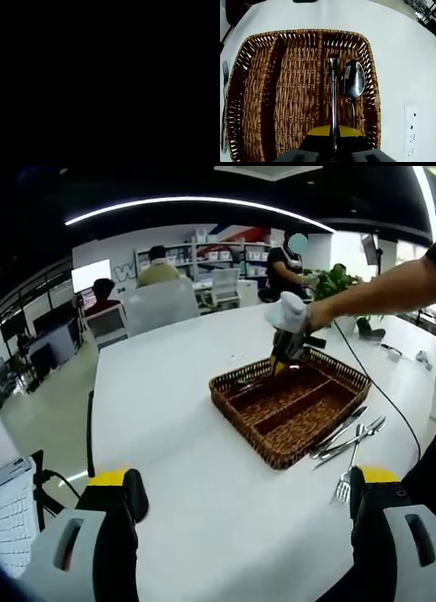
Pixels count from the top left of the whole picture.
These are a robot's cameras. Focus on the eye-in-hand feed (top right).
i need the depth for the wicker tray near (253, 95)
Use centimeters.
The depth is 15.6 cm.
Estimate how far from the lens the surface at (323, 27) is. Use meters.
It's 0.226 m away.
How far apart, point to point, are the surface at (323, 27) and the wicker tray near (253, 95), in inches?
~8.7 in
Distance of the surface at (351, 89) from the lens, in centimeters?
Approximately 15.6 cm.
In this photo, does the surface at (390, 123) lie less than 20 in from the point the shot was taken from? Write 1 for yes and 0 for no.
1
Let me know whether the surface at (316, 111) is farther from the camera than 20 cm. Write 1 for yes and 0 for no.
0
